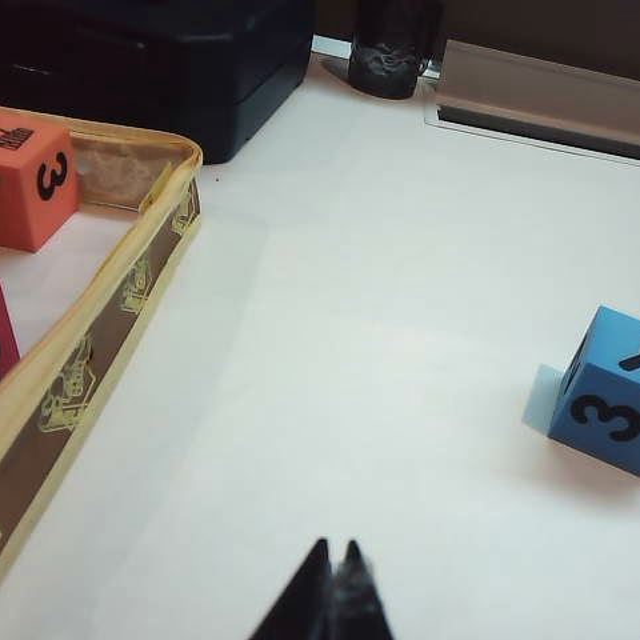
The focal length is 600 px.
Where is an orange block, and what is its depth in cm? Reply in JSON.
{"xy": [16, 199], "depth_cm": 30.4}
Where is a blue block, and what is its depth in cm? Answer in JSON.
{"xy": [630, 396], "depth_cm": 26.3}
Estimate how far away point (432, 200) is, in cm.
47.0
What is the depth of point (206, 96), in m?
0.406
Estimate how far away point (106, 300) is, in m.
0.239
